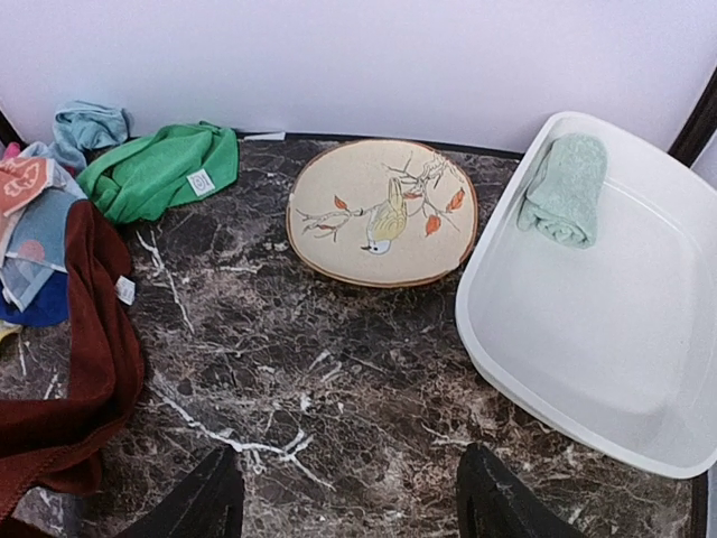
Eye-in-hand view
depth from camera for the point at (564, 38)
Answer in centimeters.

31.8 centimeters.

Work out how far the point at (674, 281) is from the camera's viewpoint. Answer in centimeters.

33.2 centimeters.

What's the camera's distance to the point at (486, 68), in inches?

14.9 inches.

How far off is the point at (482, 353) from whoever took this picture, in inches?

9.9 inches.

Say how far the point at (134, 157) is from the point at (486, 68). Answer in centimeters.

45.9 centimeters.

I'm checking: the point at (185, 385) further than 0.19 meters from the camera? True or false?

True.

